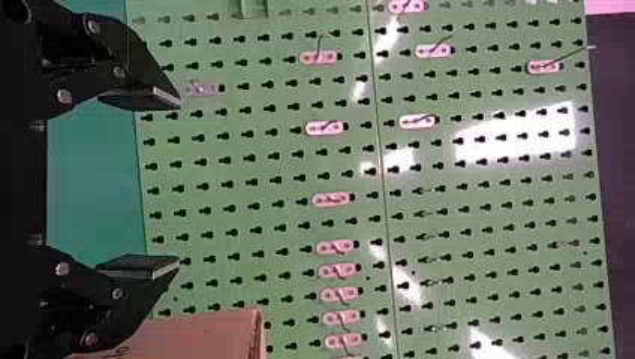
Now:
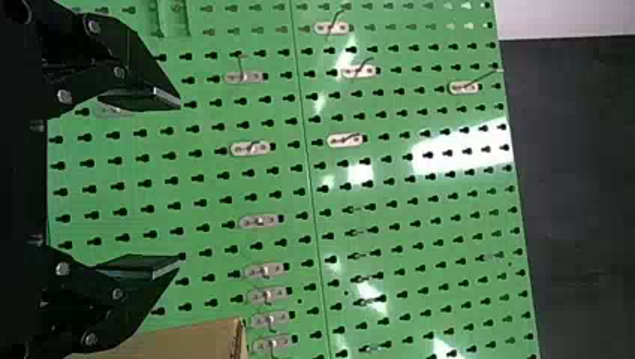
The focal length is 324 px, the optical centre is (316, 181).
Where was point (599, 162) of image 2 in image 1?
out of view
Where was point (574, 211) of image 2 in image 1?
out of view
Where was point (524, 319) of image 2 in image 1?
[599, 310]
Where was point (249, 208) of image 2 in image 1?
[321, 186]
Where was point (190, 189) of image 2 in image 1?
[267, 166]
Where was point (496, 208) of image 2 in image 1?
[572, 194]
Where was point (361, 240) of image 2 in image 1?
[430, 221]
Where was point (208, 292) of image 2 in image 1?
[282, 265]
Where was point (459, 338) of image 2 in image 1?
[526, 325]
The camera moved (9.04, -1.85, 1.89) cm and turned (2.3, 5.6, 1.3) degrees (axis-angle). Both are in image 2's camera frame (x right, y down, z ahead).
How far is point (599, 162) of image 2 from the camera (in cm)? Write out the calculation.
Match in image 1: out of view, so can't triangulate
Depth by eye ~ 184.9 cm
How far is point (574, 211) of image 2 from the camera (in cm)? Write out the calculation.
Match in image 1: out of view, so can't triangulate
Depth by eye ~ 180.1 cm
